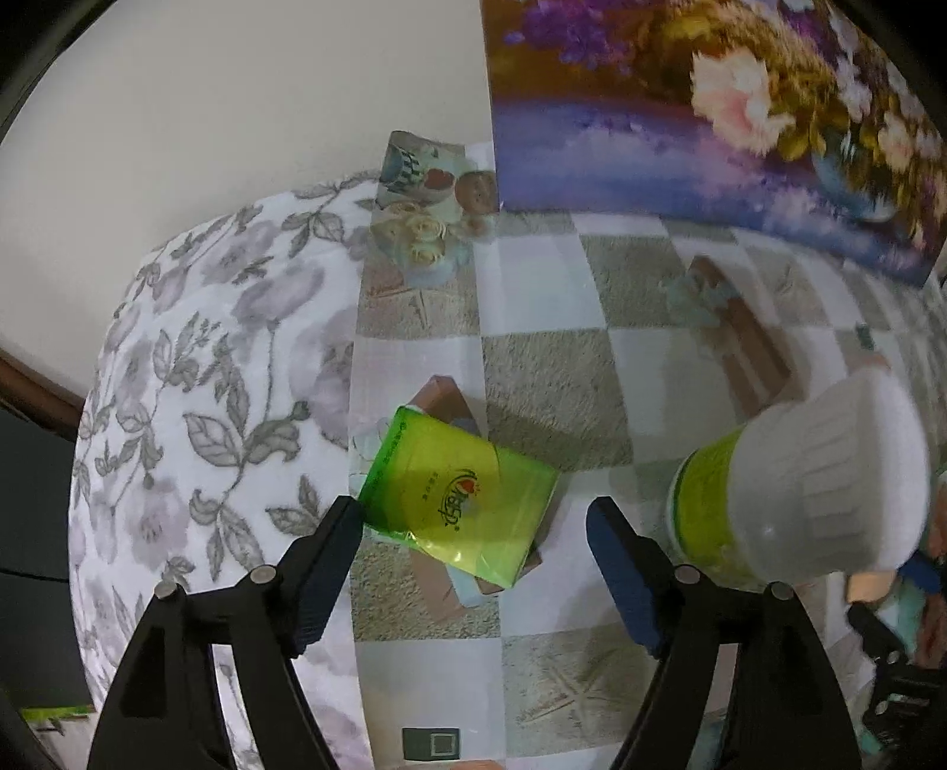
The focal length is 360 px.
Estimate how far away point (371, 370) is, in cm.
14.6
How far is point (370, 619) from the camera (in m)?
0.112
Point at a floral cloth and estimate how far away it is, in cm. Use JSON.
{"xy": [207, 385], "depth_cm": 17.5}
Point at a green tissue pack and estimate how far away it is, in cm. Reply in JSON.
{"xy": [458, 504], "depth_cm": 11.5}
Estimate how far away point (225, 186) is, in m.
0.220
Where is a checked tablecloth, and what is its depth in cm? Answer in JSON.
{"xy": [532, 295], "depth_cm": 17.3}
